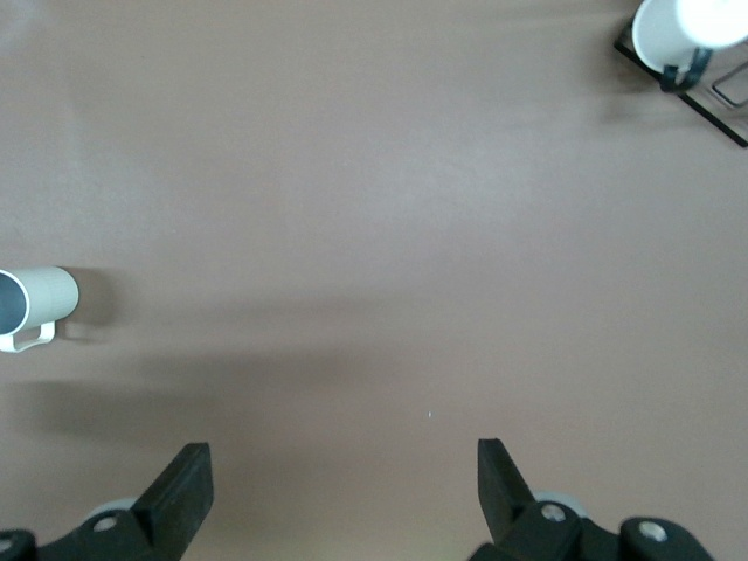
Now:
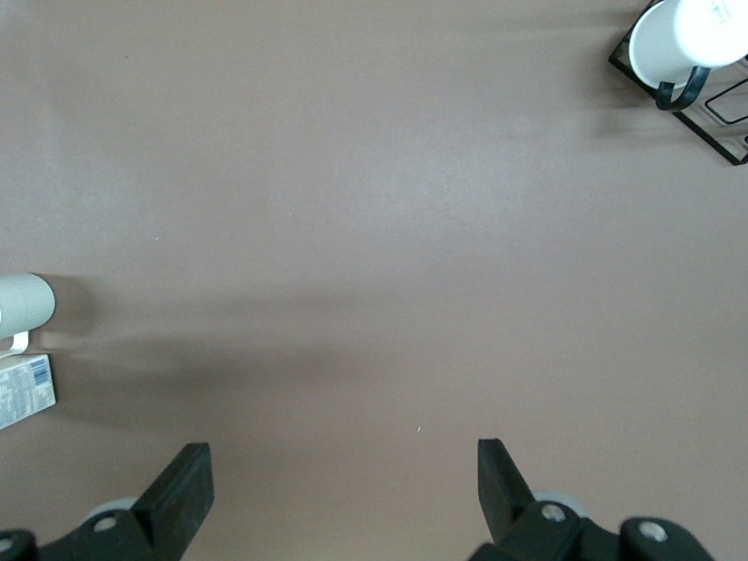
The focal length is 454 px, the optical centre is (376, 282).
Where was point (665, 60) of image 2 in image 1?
[668, 43]
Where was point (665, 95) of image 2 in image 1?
[669, 78]
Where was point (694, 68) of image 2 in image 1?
[697, 50]
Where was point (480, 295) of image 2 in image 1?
[489, 281]
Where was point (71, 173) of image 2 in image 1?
[92, 170]
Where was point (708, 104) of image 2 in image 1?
[716, 87]
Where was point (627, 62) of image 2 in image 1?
[631, 47]
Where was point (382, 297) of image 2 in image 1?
[392, 285]
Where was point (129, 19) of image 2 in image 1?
[144, 20]
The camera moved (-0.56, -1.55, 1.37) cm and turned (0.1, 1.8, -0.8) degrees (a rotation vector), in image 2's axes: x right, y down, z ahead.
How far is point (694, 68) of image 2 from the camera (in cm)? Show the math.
In image 1: (697, 50)
Lens distortion: small
Without the rotation = (697, 50) rotated by (-0.1, -1.8, 0.8) degrees = (679, 60)
Disparity in x = 679 − 694 = -15 px
Pixels from centre = 679 − 376 = 303 px
Depth = (focal length × move right − pixels from centre × move ahead) / disparity = (454 × (-0.56) − 303 × 1.37) / (-15) = (-254.24 − 415.11) / (-15) = -669.35 / (-15) = 44.6 cm
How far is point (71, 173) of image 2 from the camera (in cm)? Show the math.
In image 1: (92, 170)
Lens distortion: small
Without the rotation = (92, 170) rotated by (-0.1, -1.8, 0.8) degrees = (74, 164)
Disparity in y = 164 − 173 = -9 px, too small to triangulate
Estimated depth ≈ 58.9 cm
